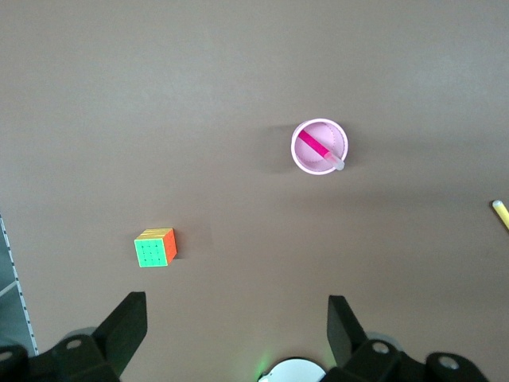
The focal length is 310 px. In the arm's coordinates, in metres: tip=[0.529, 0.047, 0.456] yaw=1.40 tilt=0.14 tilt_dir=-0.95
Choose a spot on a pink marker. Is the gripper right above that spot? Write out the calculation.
Pink marker: at (312, 142)
Spot straight below the gripper: (275, 181)
Gap right in the image ≈ 0.068 m
Gap up in the image ≈ 0.078 m
Image right, in the arm's axes = (cos(yaw), sin(yaw)) = (cos(1.40), sin(1.40)) = (0.170, 0.985)
Image up, in the arm's axes = (-sin(yaw), cos(yaw)) = (-0.985, 0.170)
Move = gap right × image right + gap up × image up = 0.068 × (0.170, 0.985) + 0.078 × (-0.985, 0.170) = (-0.065, 0.080) m
Target = tip + move = (0.529, 0.047) + (-0.065, 0.080) = (0.464, 0.127) m
Length of the move = √((-0.065)² + 0.080²) = 0.103 m
Lined up (within 0.02 m)? 0.103 ≥ 0.02, so no
